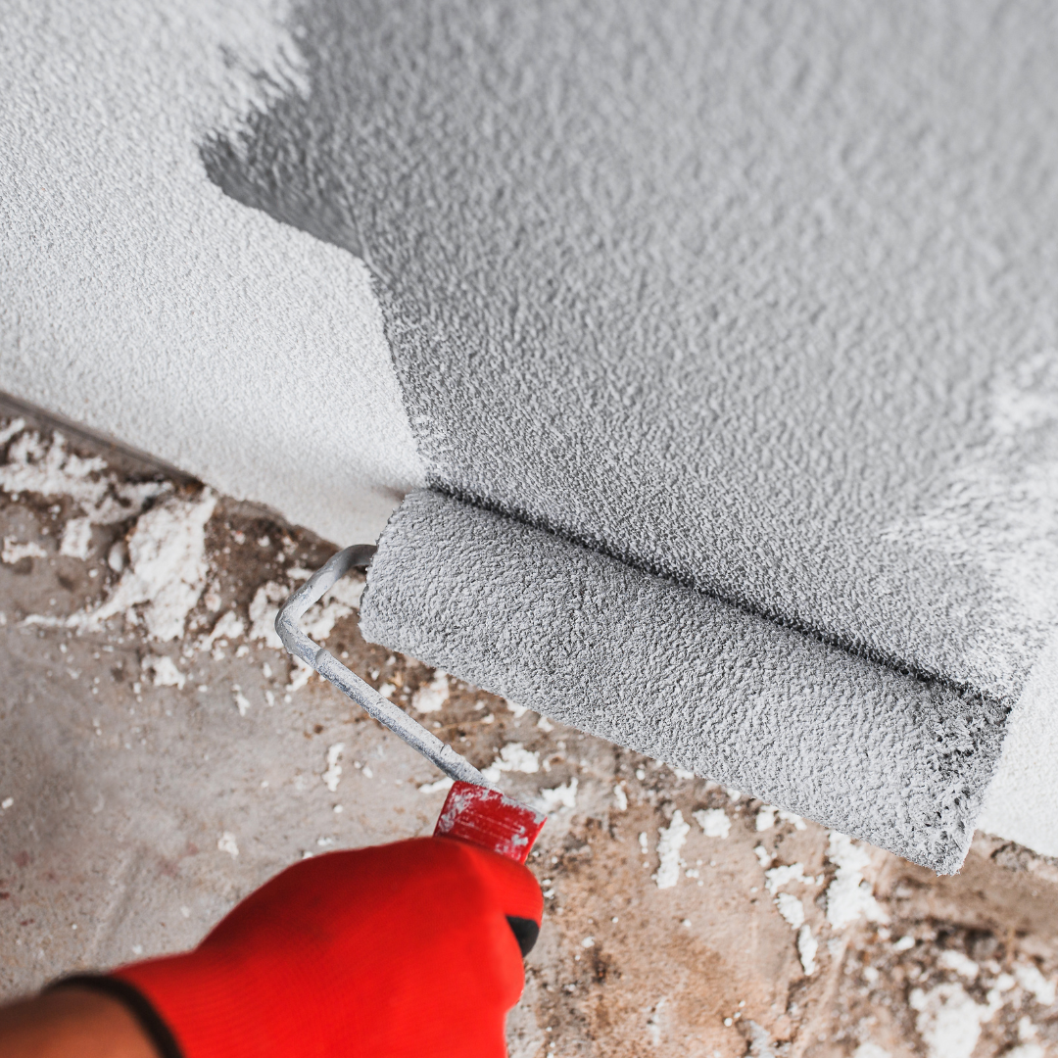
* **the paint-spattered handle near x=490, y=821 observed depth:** 39.6 centimeters
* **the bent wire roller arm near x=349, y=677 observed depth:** 41.0 centimeters
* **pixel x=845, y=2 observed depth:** 23.4 centimeters
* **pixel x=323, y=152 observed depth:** 29.0 centimeters
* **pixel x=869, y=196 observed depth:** 25.2 centimeters
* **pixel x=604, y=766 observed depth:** 53.0 centimeters
